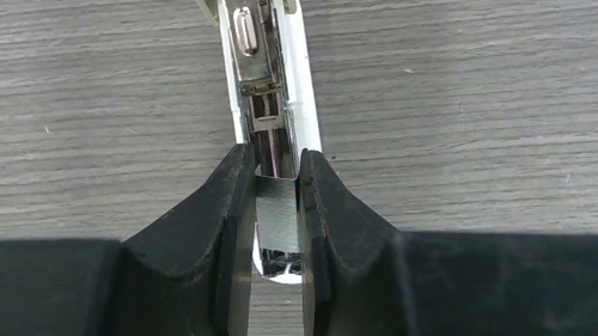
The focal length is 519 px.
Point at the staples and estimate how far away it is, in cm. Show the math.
Pixel: (276, 223)
Edge pixels: (277, 177), (277, 251)
Apparent size = 251 − 177 = 74 px
Actual size ≈ 2.3 cm
Depth = focal length × actual size / apparent size = 519 × 2.3 / 74 = 16.1 cm
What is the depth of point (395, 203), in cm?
18.5
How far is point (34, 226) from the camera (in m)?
0.203
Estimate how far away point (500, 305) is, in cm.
3.1
